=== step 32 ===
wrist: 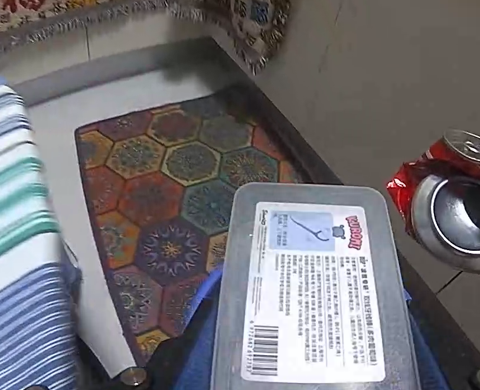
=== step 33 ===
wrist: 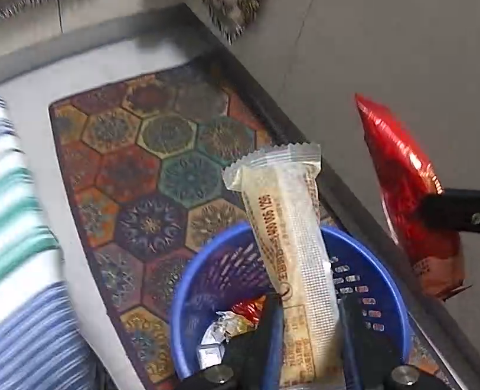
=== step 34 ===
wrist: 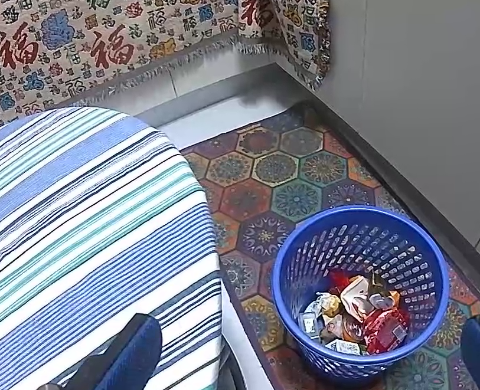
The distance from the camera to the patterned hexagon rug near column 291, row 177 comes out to 0.950 meters.
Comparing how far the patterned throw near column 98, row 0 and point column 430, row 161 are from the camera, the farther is the patterned throw near column 98, row 0.
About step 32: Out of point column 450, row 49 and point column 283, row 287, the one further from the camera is point column 450, row 49.
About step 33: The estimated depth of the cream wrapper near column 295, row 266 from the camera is 0.116 meters.
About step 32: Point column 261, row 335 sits 0.095 meters from the camera.
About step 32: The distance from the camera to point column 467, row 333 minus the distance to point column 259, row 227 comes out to 0.355 meters.
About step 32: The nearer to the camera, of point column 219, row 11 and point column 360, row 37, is point column 360, row 37.
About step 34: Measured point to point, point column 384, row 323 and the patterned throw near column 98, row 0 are 0.966 meters apart.
